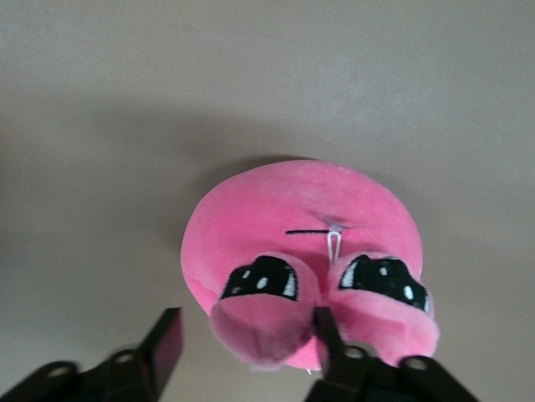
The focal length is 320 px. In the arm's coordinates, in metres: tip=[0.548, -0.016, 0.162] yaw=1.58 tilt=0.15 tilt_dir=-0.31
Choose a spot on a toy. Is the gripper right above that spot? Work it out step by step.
Toy: pixel (290, 238)
Where the gripper would land: (248, 320)
Error right in the image ≈ 0.021 m
Error up in the image ≈ 0.032 m
Image right, in the arm's axes = (cos(yaw), sin(yaw)) = (cos(1.58), sin(1.58)) = (-0.009, 1.000)
Image up, in the arm's axes = (-sin(yaw), cos(yaw)) = (-1.000, -0.009)
Move = error right × image right + error up × image up = 0.021 × (-0.009, 1.000) + 0.032 × (-1.000, -0.009) = (-0.032, 0.021) m
New position = tip + move = (0.548, -0.016) + (-0.032, 0.021) = (0.516, 0.005) m
Length of the move = √((-0.032)² + 0.021²) = 0.038 m
Lined up (within 0.02 m)? 0.038 ≥ 0.02, so no
